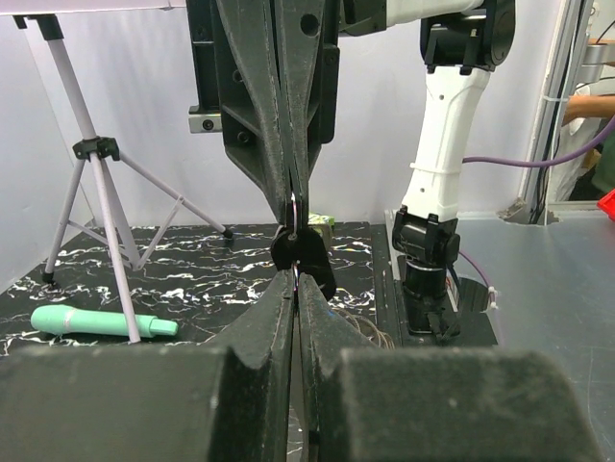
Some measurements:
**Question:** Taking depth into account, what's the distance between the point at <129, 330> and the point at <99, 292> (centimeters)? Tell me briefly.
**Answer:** Roughly 20.8 centimeters in a straight line.

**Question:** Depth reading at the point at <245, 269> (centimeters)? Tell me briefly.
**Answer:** Close to 71.2 centimeters.

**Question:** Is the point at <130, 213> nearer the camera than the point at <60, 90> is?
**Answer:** no

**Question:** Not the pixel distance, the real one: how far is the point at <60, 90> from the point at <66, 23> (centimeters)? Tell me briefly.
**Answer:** Approximately 15.4 centimeters.

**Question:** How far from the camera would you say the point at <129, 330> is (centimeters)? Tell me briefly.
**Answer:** Roughly 52.8 centimeters.

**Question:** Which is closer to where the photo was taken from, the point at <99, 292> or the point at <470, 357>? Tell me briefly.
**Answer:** the point at <470, 357>

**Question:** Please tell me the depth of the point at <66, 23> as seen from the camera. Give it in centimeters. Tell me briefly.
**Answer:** Looks like 73.2 centimeters.

